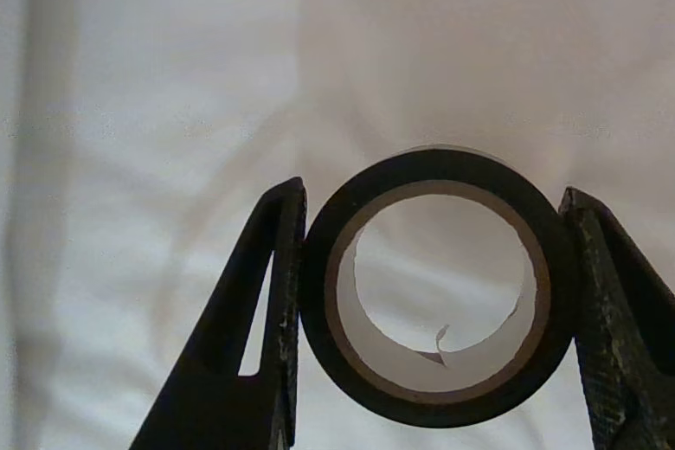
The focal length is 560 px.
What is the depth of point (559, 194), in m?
0.148
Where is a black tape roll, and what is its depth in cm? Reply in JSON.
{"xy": [435, 401], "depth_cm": 11.5}
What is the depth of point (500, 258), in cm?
15.6
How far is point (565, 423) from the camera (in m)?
0.162
